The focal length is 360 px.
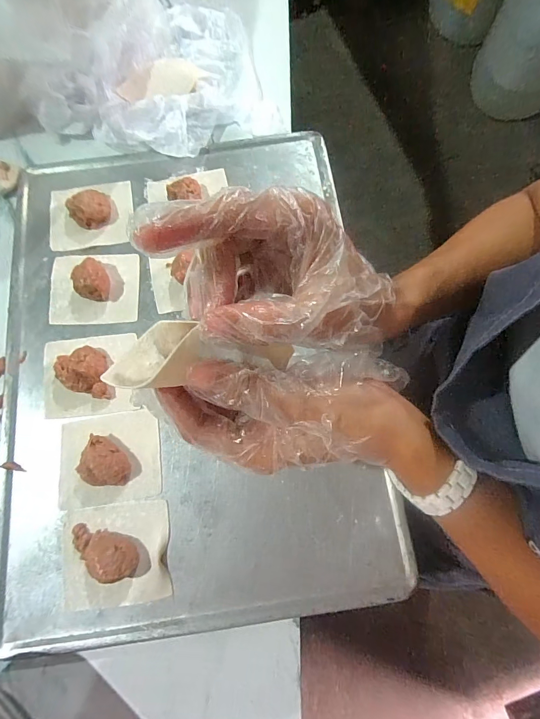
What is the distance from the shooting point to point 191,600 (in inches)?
10.91

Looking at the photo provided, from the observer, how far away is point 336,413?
0.178 meters

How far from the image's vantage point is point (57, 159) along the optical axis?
38.8 centimetres

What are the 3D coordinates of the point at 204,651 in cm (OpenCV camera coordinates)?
(-4.9, 22.0, 26.8)

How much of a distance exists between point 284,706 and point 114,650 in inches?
5.23

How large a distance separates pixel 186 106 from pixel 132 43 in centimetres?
9.4

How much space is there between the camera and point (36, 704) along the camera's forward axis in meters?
0.261

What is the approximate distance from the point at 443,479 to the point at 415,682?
94.8cm

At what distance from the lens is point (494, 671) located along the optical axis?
0.817 meters

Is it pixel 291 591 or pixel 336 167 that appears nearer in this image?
pixel 291 591

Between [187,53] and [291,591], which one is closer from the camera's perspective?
[291,591]

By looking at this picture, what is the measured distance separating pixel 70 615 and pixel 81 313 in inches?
9.96

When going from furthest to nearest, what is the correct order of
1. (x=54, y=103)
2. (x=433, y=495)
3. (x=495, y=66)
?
(x=495, y=66) → (x=54, y=103) → (x=433, y=495)

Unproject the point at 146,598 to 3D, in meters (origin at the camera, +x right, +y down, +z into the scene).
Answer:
(-0.097, 0.187, 0.278)

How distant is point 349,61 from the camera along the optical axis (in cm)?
127.4

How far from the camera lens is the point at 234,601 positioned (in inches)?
10.85

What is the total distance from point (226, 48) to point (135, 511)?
1.707ft

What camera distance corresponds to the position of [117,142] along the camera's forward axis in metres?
0.380

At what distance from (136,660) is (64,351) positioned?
25.8 cm

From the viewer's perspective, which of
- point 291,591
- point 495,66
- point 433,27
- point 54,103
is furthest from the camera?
point 433,27

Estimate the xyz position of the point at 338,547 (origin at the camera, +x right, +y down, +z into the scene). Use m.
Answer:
(0.055, 0.152, 0.287)

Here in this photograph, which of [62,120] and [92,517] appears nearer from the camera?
[92,517]

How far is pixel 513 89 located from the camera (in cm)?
121.4
